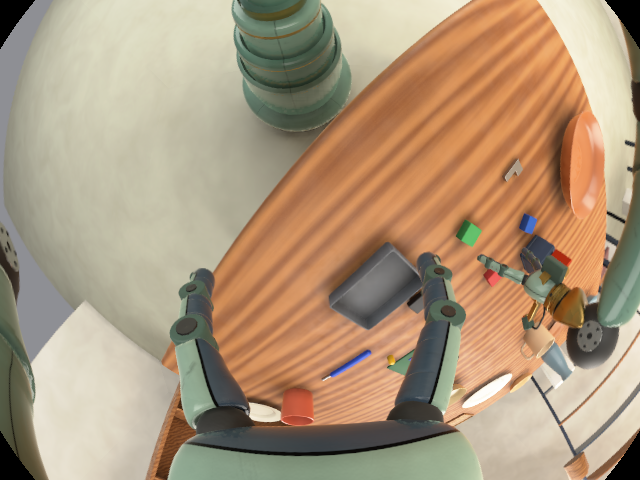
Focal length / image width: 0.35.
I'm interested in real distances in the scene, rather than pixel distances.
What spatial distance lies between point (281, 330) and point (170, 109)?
124.9 cm

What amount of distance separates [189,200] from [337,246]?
111.1 cm

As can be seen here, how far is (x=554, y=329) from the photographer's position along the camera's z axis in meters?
0.548

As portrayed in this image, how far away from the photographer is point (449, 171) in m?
0.295

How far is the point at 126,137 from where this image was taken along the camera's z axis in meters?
0.912

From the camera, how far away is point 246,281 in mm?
364

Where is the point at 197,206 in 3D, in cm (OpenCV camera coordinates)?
(-69.1, -18.9, 112.9)

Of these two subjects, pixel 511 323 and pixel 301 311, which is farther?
pixel 511 323

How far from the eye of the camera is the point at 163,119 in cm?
90.5

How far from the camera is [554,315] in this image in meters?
0.129

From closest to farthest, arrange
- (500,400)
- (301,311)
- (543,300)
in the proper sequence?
(543,300), (301,311), (500,400)

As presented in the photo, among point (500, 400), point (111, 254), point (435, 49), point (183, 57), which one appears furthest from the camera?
point (500, 400)

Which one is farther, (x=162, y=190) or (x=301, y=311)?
(x=162, y=190)

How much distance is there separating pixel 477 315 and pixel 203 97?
4.656 ft

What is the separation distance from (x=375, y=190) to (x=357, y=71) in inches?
37.18

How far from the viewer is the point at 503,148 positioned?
274 mm

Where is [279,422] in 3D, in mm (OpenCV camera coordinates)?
(-439, 1978, 1843)

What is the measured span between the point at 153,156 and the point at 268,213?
3.932ft

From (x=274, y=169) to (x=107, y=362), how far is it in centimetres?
247.5

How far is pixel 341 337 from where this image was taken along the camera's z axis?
42.8cm

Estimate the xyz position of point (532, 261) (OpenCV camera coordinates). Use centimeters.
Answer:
(29.8, 3.0, 21.3)

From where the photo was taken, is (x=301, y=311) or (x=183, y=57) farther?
(x=183, y=57)

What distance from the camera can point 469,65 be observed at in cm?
21.9
